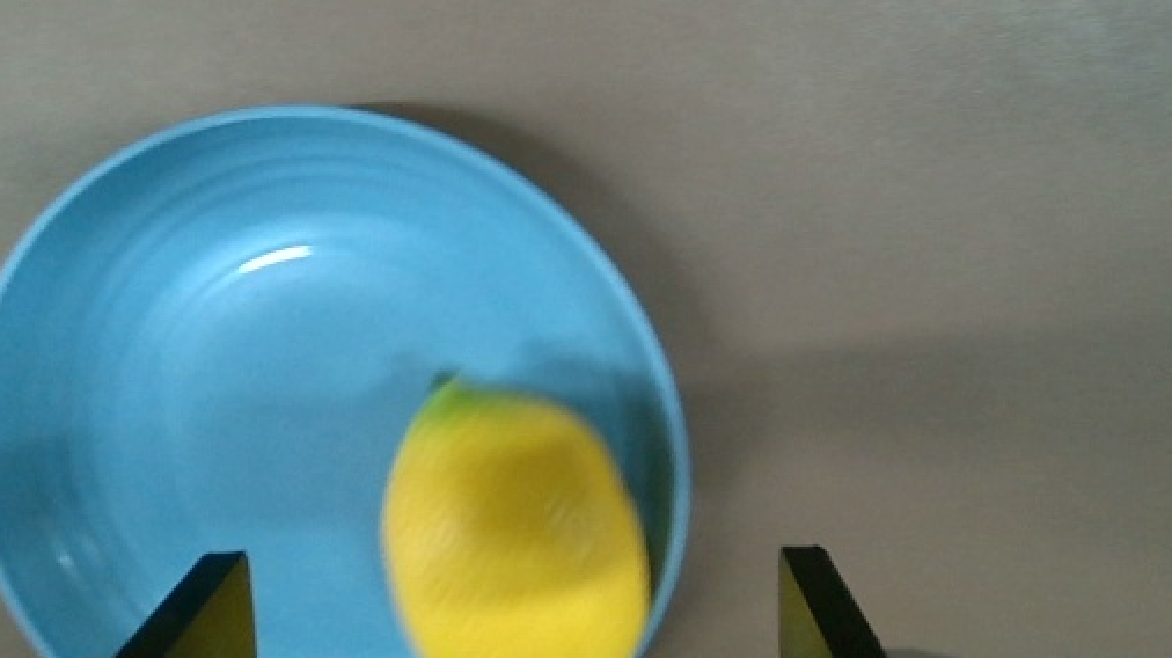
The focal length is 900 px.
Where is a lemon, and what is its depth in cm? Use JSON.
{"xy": [517, 552], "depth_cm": 21.3}
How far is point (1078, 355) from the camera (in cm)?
24.2
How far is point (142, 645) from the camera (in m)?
0.118
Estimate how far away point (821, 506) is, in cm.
25.7
